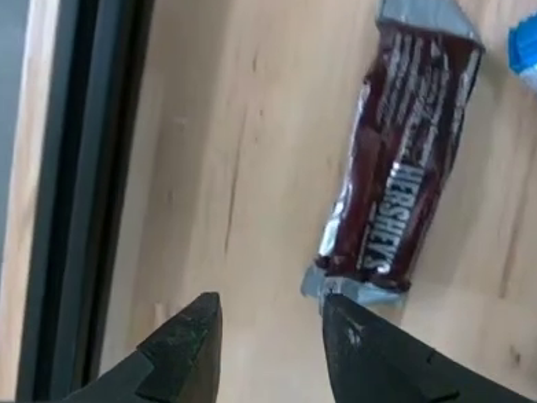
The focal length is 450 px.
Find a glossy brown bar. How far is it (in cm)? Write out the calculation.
Location: (403, 183)
Opposite edges: (352, 136), (452, 163)
Apparent size = √((452 - 352)² + (163 - 136)²) = 104 px
True size ≈ 2.7 cm
Distance from the camera = focal length · true size / apparent size = 450 · 2.7 / 104 = 11.7 cm
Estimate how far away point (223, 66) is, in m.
0.136
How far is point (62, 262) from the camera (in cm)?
13.6
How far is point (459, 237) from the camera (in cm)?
12.8
